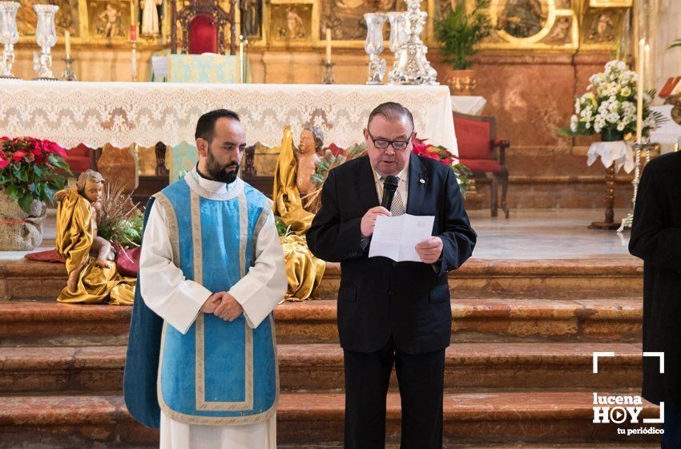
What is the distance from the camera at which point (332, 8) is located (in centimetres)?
1096

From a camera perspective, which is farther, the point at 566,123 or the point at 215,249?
the point at 566,123

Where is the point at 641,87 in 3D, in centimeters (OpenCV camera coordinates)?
(228, -104, 681)

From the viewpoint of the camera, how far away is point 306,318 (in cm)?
504

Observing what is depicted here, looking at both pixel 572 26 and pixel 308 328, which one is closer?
pixel 308 328

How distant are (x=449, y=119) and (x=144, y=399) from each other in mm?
3497

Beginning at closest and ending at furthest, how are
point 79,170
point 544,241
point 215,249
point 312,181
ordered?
point 215,249 → point 312,181 → point 544,241 → point 79,170

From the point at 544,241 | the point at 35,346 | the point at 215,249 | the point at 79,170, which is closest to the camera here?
the point at 215,249

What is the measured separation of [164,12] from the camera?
1063 centimetres

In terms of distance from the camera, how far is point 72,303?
17.1 feet

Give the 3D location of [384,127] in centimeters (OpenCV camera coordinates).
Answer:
(15, -33, 312)

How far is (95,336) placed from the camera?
5.03 metres

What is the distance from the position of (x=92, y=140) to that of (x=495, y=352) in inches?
124

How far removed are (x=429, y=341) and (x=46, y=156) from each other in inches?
149

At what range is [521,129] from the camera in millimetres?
11172

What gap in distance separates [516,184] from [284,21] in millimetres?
3466

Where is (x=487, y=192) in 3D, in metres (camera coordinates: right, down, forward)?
(1.78, -0.39, 10.86)

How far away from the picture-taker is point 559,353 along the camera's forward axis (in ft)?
15.8

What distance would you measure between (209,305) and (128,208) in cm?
330

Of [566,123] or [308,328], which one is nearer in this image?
[308,328]

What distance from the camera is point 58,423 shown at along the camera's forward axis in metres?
4.36

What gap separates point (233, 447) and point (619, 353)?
242 centimetres

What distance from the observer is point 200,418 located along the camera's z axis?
3.28 meters
